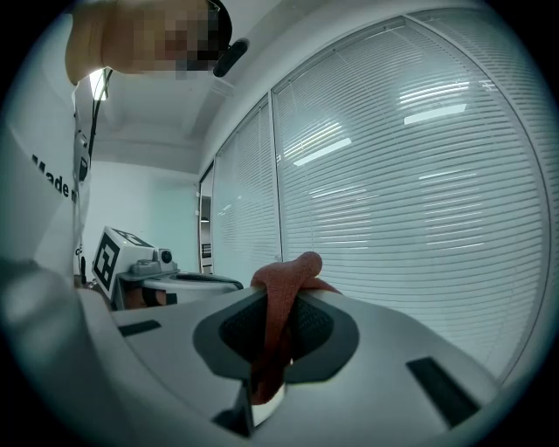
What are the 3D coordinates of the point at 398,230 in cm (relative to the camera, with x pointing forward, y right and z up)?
(29.7, 33.2, -2.3)

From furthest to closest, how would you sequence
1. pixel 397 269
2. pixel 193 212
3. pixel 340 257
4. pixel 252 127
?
pixel 193 212, pixel 252 127, pixel 340 257, pixel 397 269

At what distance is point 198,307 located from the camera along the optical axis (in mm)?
60

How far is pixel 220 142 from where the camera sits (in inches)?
48.07

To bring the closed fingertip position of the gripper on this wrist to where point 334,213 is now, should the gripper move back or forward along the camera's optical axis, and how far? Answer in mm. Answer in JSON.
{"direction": "forward", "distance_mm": 336}

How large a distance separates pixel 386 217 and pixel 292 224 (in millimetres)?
356

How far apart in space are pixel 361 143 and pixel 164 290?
22.53 inches

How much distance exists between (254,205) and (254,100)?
84.2 cm

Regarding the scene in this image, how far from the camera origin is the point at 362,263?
0.369 m

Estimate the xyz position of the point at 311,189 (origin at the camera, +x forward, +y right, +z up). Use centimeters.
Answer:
(50.8, 12.3, 12.7)

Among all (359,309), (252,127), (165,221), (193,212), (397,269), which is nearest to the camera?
(359,309)

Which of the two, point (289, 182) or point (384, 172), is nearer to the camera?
point (384, 172)

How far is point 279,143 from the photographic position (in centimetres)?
63.6

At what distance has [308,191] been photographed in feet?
1.694

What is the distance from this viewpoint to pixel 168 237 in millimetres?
1589

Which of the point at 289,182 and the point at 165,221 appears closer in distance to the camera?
the point at 289,182

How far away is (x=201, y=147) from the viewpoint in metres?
1.968

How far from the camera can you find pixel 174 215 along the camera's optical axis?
1.672 metres

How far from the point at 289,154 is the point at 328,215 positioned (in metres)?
0.352

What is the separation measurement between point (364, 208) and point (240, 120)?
1156 mm

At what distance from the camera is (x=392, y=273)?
30.0 cm

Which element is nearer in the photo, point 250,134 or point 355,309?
point 355,309

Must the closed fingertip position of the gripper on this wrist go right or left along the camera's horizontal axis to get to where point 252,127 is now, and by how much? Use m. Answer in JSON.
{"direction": "left", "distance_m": 0.197}

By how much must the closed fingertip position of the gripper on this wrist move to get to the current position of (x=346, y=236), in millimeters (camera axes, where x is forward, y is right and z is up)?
(303, 225, 5)

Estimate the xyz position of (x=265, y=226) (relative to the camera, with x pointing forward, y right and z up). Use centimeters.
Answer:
(68.3, -7.6, -2.5)

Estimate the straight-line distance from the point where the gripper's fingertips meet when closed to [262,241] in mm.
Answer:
600

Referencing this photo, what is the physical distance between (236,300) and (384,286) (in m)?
0.442
